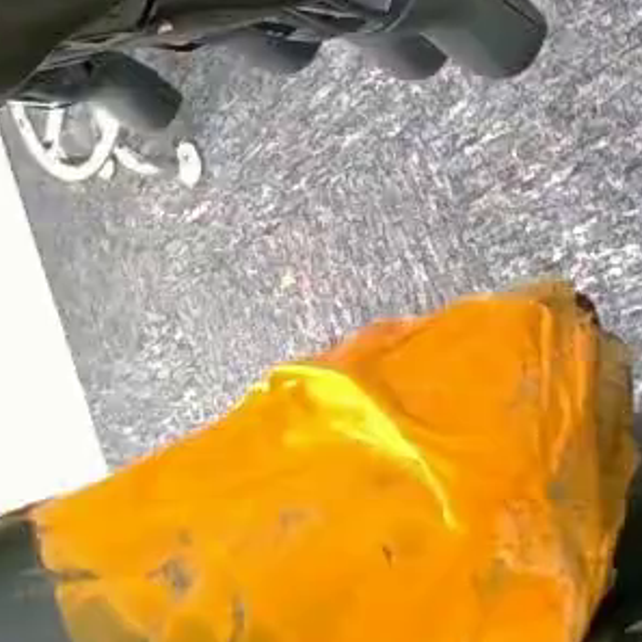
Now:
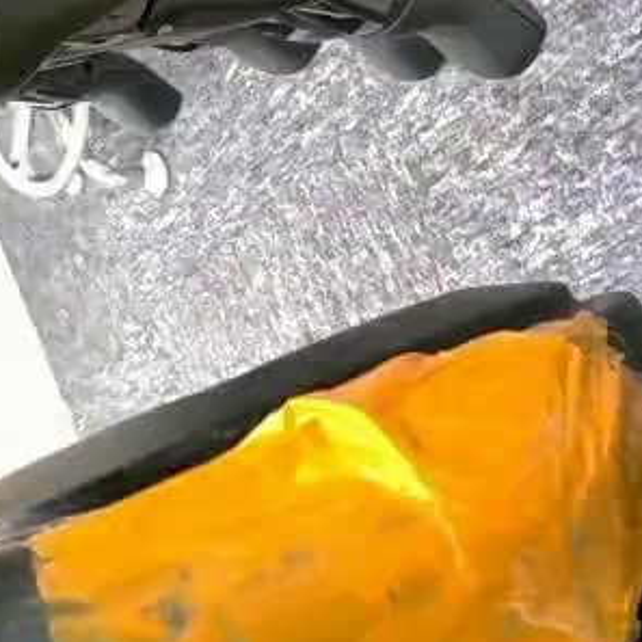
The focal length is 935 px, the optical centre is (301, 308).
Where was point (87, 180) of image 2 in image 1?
[119, 167]
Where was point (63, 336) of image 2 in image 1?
[85, 319]
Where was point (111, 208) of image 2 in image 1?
[141, 196]
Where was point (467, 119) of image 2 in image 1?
[515, 136]
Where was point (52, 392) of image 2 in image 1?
[71, 374]
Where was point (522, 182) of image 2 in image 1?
[567, 205]
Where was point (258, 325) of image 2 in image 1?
[284, 326]
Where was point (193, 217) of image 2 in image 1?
[225, 211]
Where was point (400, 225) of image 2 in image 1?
[438, 239]
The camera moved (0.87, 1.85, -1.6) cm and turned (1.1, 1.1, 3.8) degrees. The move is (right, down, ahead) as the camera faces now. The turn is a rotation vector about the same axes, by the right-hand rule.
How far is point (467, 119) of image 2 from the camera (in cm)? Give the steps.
Match in image 1: (515, 136)
Lens distortion: small
Corrected for the turn = (515, 136) rotated by (-1.1, -1.1, -3.8) degrees = (484, 142)
Disparity in y = 142 - 119 = 23 px
Pixels from centre = 142 - 308 = -166 px
Depth = (focal length × move down - pixels from centre × move ahead) / disparity = (935 × 1.85 - (-166) × (-1.6)) / 23 = (1729.75 - 265.6) / 23 = 1464.15 / 23 = 63.7 cm
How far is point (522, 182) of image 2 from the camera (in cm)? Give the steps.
Match in image 1: (567, 205)
Lens distortion: small
Corrected for the turn = (567, 205) rotated by (-1.1, -1.1, -3.8) degrees = (540, 207)
Disparity in y = 207 - 182 = 25 px
Pixels from centre = 207 - 308 = -101 px
Depth = (focal length × move down - pixels from centre × move ahead) / disparity = (935 × 1.85 - (-101) × (-1.6)) / 25 = (1729.75 - 161.6) / 25 = 1568.15 / 25 = 62.7 cm
